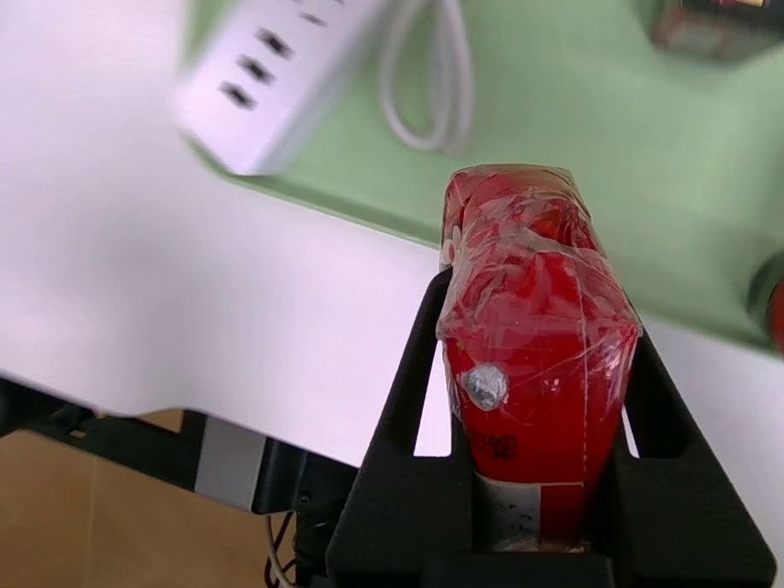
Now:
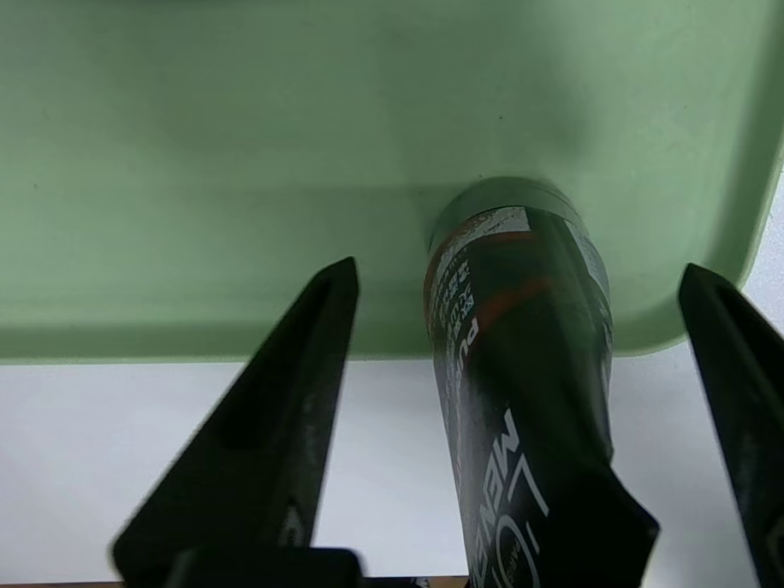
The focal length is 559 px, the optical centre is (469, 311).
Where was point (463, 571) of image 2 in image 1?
hidden
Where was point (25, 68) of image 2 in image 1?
[564, 104]
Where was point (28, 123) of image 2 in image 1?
[545, 131]
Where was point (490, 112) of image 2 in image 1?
out of view
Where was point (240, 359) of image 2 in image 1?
hidden
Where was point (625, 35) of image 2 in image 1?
out of view
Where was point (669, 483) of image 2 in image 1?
out of view
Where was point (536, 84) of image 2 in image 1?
out of view
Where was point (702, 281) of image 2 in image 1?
on the gripper
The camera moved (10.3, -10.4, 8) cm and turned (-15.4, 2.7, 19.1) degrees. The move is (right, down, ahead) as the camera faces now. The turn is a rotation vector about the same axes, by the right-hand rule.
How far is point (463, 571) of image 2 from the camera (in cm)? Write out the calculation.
In image 1: hidden, so can't triangulate
Depth ≈ 25.2 cm
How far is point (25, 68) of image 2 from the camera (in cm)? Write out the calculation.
In image 1: (564, 104)
Lens distortion: small
Corrected for the turn = (564, 104) rotated by (15.4, -2.7, -19.1) degrees = (439, -107)
Shift in x = 439 - 25 = 414 px
Pixels from centre = 439 - 469 = -30 px
Depth = (focal length × move right - pixels from centre × move ahead) / shift = (559 × 10.3 - (-30) × 8) / 414 = (5757.7 - (-240)) / 414 = 5997.7 / 414 = 14.5 cm
